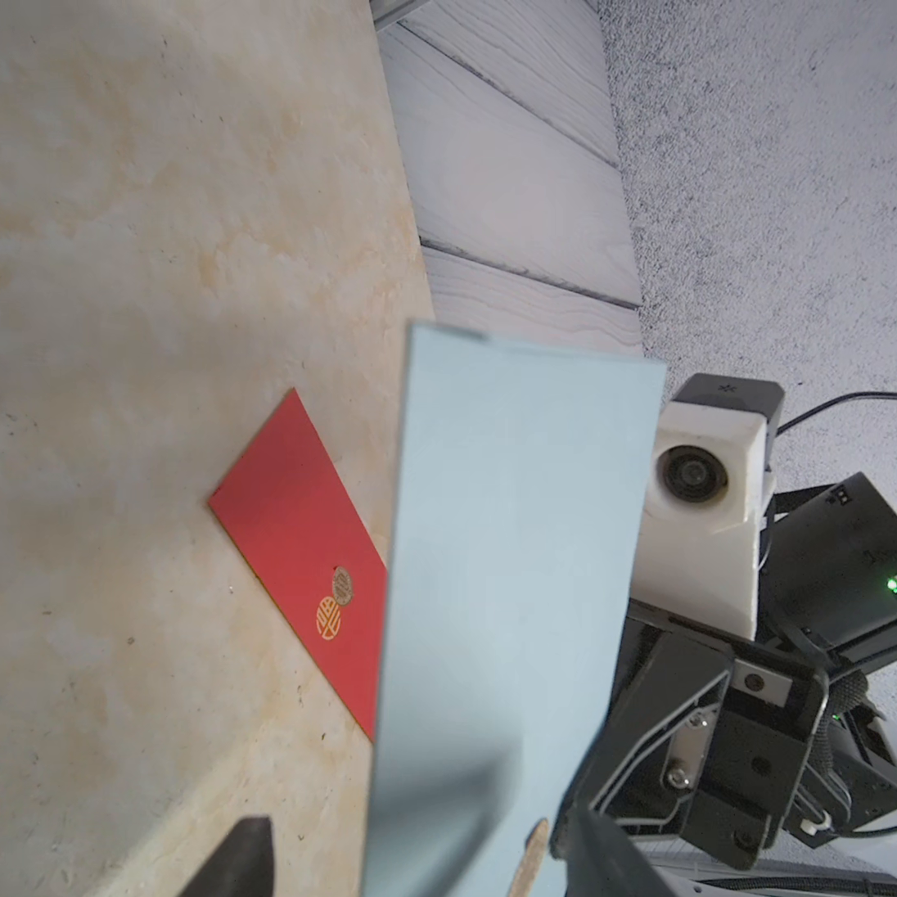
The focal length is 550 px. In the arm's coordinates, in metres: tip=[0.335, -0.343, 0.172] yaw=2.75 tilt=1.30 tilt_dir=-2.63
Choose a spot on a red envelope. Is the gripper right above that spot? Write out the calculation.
Red envelope: pixel (284, 509)
Spot straight below the gripper: (409, 832)
Error right in the image ≈ 0.143 m, after correcting for the viewing angle (in raw pixels, the point is left of the landing spot)
Error up in the image ≈ 0.140 m
Image right, in the arm's axes = (cos(yaw), sin(yaw)) = (cos(2.75), sin(2.75)) = (-0.924, 0.382)
Image up, in the arm's axes = (-sin(yaw), cos(yaw)) = (-0.382, -0.924)
Move = error right × image right + error up × image up = 0.143 × (-0.924, 0.382) + 0.140 × (-0.382, -0.924) = (-0.186, -0.075) m
Target = tip + move = (0.335, -0.343) + (-0.186, -0.075) = (0.149, -0.418) m
Length of the move = √((-0.186)² + (-0.075)²) = 0.201 m
Lined up (within 0.02 m)? 0.201 ≥ 0.02, so no
